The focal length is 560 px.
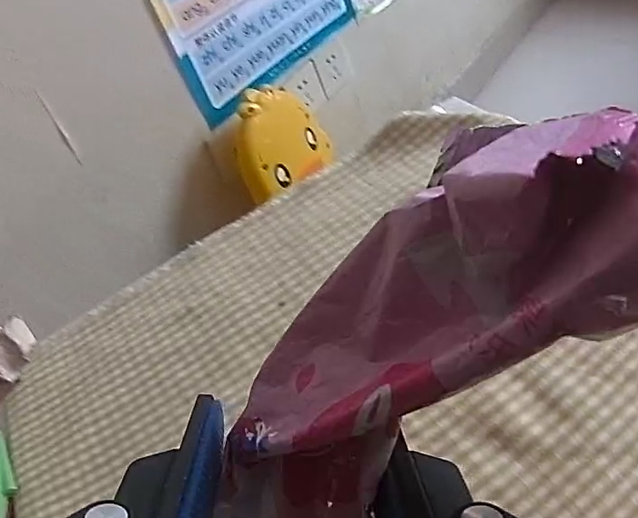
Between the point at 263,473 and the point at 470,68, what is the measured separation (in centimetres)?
143.7

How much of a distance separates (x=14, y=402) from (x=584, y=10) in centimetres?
196.0

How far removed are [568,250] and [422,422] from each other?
26.9cm

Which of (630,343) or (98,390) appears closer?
(630,343)

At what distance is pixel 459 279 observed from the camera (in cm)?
8.5

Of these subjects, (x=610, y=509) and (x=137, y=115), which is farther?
(x=137, y=115)

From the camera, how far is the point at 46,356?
1.517 feet

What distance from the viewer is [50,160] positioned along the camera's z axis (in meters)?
0.623

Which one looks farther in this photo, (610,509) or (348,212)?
(348,212)

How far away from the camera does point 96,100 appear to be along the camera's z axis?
64.9 centimetres

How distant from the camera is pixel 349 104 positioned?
1036mm

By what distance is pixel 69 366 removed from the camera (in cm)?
44.5

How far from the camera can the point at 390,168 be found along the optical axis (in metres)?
0.509

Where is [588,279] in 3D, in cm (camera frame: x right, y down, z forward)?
(3.6, 0.2, 6.8)

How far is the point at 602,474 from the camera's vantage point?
0.259m

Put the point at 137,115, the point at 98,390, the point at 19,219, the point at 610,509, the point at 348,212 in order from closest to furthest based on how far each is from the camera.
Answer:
the point at 610,509
the point at 98,390
the point at 348,212
the point at 19,219
the point at 137,115

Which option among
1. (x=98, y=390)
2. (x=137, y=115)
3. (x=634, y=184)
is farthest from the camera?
(x=137, y=115)

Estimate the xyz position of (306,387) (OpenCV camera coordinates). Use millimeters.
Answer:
(-2, 23, 99)

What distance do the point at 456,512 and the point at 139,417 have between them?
35.2cm

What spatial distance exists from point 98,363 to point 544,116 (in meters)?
1.199

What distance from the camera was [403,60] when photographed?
3.730ft

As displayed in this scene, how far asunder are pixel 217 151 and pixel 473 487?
660 mm

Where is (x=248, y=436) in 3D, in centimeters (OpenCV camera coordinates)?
(-1.3, 3.4, 10.3)
